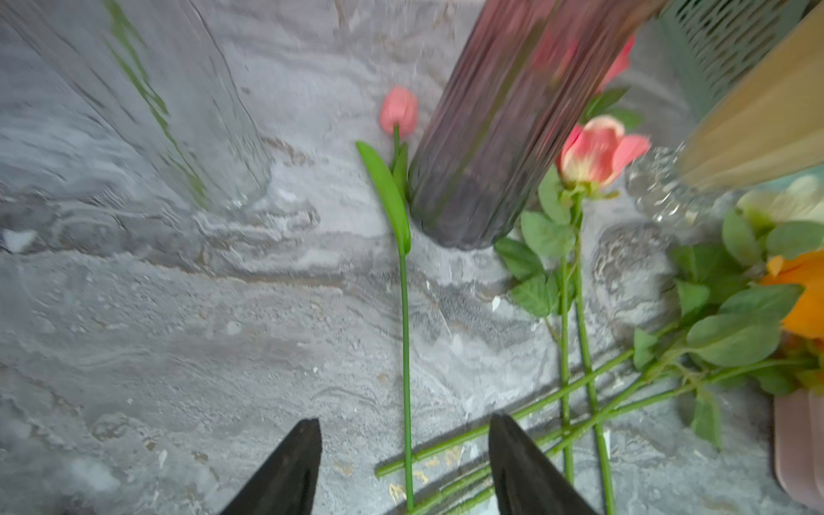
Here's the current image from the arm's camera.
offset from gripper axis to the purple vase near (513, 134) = 6 centimetres right, then 8 centimetres up
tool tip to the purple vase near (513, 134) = 14 centimetres
